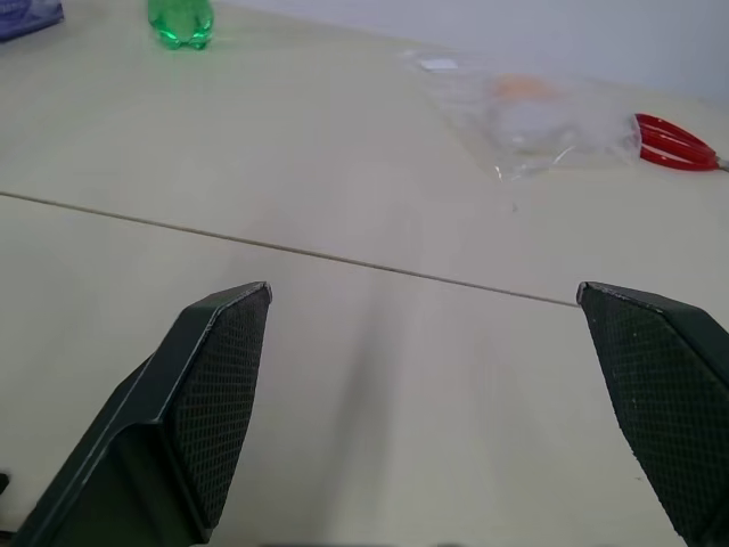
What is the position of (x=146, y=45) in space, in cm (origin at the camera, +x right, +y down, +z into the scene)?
(-20.7, -22.1, 43.5)

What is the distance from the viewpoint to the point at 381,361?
211 mm

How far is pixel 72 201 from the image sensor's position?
0.255 meters

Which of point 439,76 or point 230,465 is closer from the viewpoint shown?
point 230,465

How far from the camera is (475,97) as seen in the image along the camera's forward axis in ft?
1.468

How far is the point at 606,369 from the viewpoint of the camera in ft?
0.298

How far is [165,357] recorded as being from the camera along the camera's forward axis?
2.55 inches

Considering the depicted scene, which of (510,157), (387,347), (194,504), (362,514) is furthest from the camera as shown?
(510,157)

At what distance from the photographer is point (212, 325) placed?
0.071 meters

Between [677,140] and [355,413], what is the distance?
45.2 cm

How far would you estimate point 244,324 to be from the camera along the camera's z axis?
0.084m

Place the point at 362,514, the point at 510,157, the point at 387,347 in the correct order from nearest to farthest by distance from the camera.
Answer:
the point at 362,514 → the point at 387,347 → the point at 510,157

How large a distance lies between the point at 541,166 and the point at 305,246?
0.231 meters

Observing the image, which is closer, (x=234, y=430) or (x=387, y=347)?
(x=234, y=430)

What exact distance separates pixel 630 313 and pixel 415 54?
51.2 cm

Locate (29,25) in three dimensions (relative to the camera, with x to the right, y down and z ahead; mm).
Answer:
(-310, -231, 420)

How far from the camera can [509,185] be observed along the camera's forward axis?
0.352m

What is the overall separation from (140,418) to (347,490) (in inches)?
5.00

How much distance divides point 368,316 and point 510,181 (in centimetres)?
19.4

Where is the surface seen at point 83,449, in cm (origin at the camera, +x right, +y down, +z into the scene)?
(-3.3, 2.1, 5.3)

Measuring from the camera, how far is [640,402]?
0.078m

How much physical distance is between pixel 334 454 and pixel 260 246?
0.125 meters
